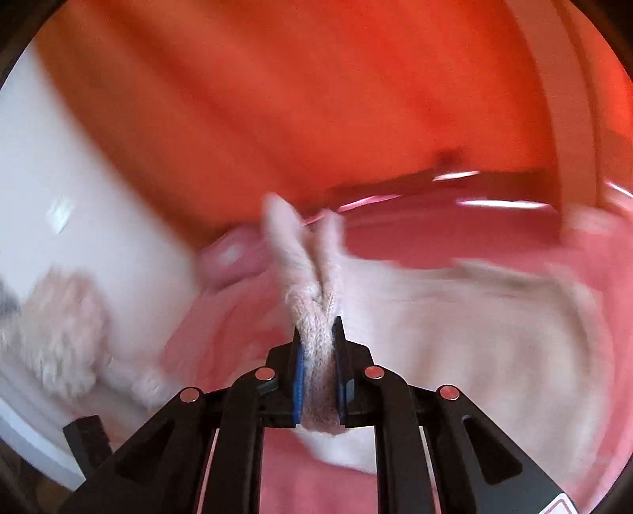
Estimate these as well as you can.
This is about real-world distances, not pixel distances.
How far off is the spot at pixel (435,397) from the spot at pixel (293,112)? 441 millimeters.
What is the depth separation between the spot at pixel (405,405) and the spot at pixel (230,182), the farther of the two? 457 millimeters.
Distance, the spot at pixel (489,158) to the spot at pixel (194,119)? 547 millimeters.
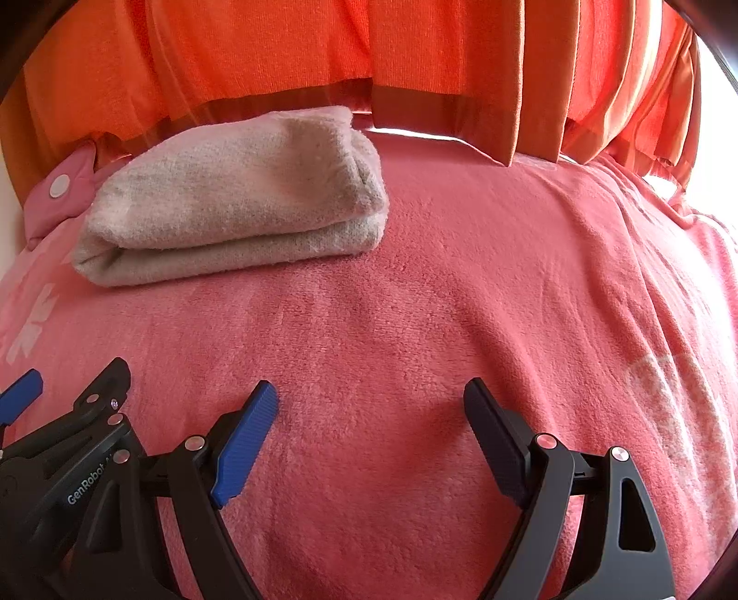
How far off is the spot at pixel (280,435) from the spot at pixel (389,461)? 48 millimeters.
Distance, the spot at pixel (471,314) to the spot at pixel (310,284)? 95 millimeters.
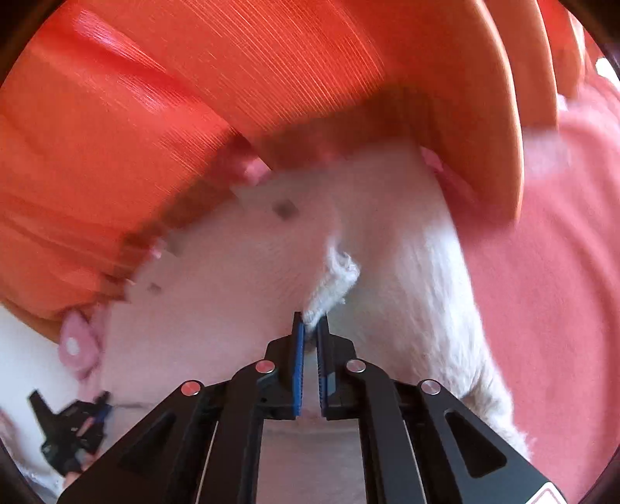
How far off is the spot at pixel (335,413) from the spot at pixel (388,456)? 29 millimeters.
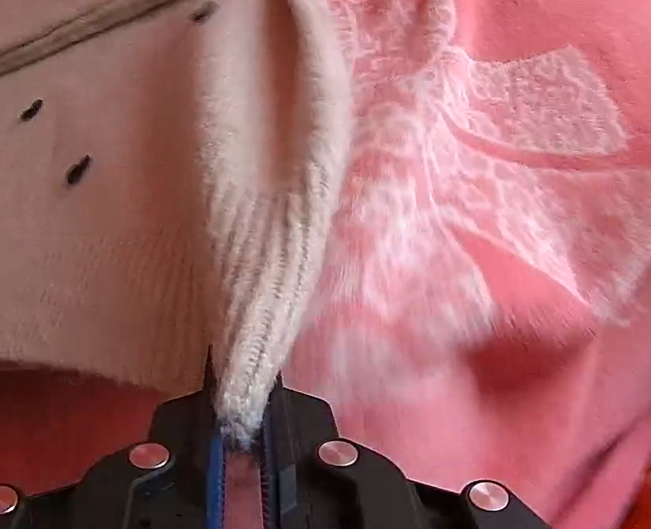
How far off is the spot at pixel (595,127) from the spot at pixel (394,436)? 201 millimeters.
